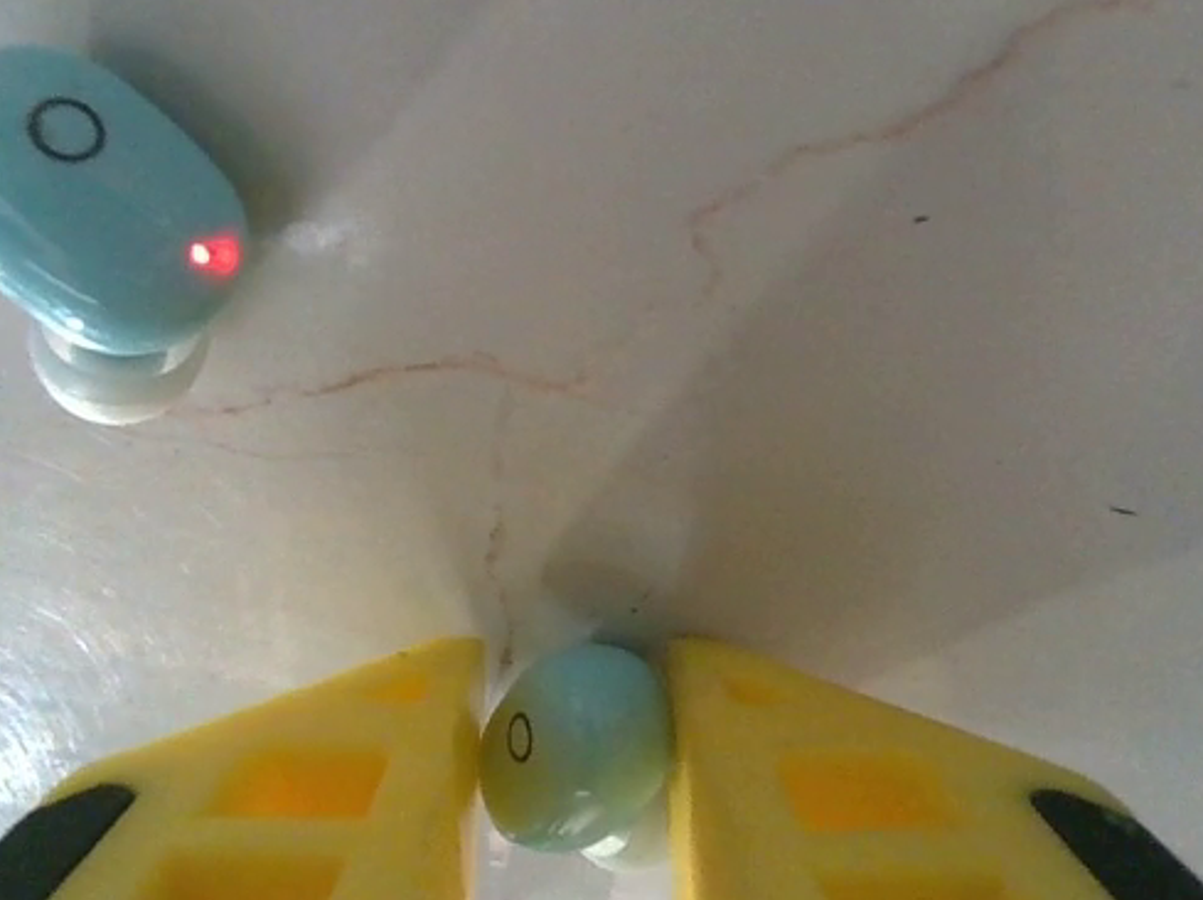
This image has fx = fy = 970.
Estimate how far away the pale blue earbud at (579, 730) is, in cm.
7.7
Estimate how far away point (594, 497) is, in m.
0.08
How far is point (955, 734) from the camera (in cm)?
7.0
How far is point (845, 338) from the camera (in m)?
0.07
